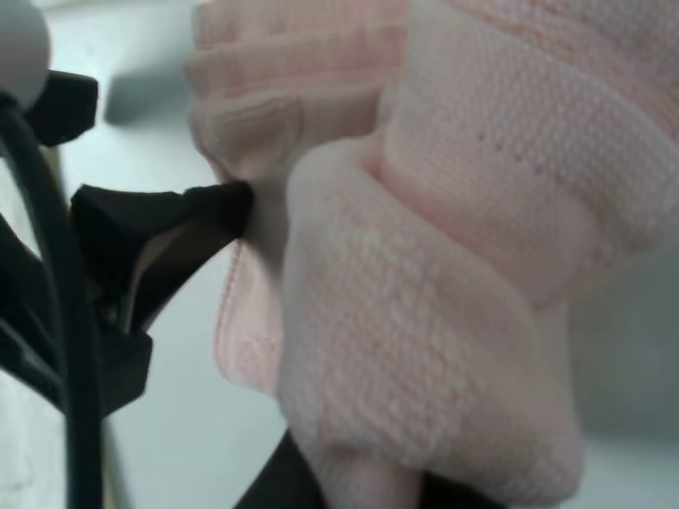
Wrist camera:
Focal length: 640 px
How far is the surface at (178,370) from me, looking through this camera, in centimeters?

Depth: 29 cm.

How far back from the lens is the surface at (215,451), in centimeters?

Looks like 29 cm.

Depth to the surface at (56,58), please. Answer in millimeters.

262 mm or so.

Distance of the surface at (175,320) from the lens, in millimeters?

Estimated at 279 mm.

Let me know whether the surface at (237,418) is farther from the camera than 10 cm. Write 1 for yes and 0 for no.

1

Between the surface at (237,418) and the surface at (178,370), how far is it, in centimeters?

approx 3 cm

